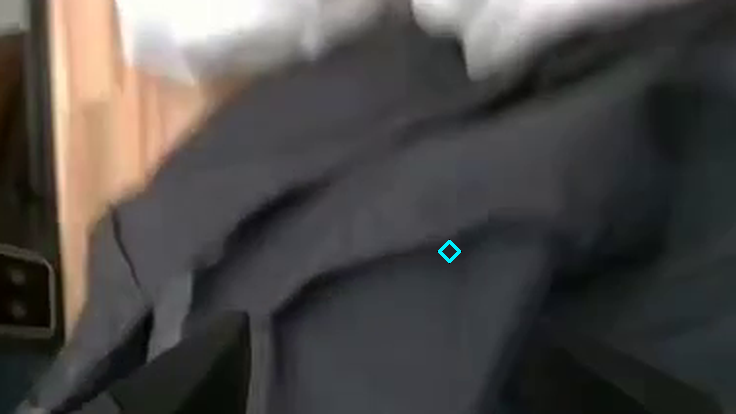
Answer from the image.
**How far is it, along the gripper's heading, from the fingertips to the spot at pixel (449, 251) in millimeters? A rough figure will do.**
64 mm

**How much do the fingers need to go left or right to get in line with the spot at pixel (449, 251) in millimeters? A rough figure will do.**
21 mm to the right

